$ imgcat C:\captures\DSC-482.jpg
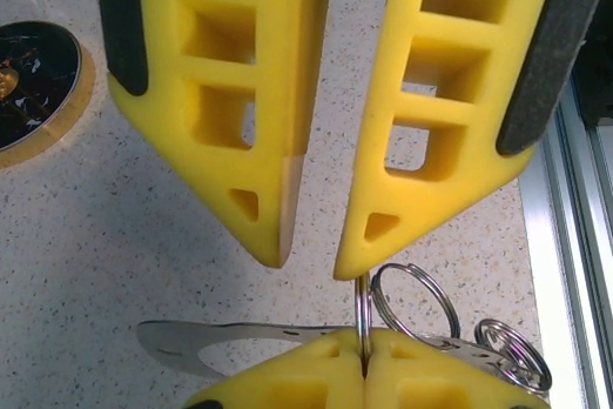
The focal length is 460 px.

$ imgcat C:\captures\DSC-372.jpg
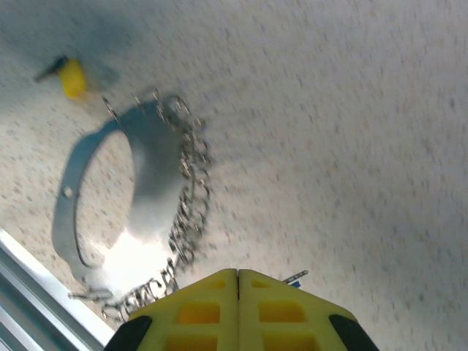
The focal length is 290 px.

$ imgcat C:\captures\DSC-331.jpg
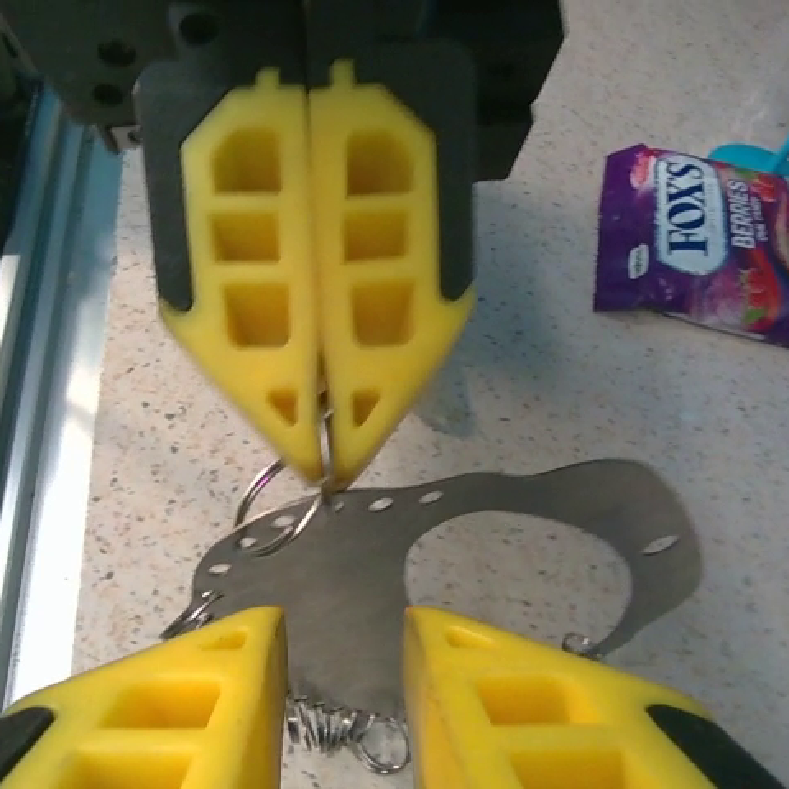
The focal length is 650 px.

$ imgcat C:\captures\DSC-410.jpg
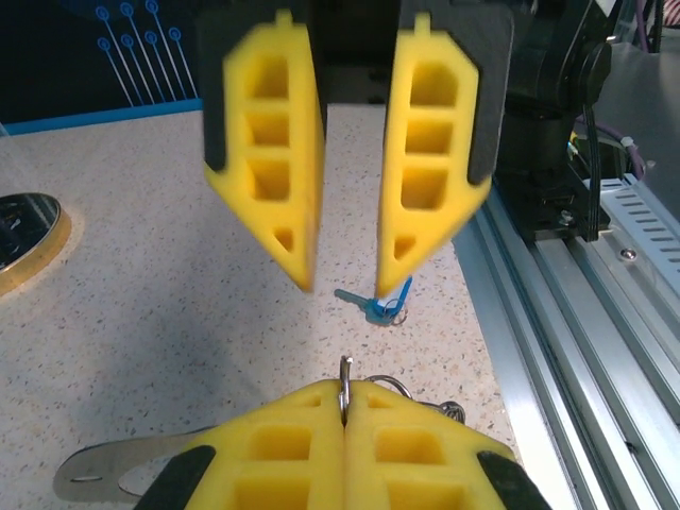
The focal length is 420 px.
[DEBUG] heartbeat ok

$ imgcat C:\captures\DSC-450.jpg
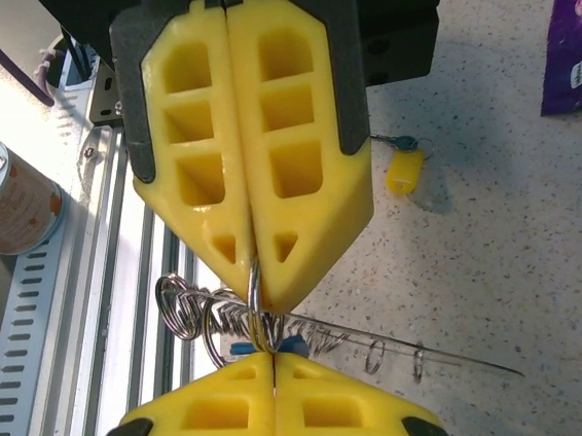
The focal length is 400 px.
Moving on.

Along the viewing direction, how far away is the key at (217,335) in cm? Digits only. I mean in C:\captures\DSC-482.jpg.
31.0

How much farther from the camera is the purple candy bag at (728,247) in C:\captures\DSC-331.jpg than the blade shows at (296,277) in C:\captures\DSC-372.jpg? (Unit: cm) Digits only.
13.3

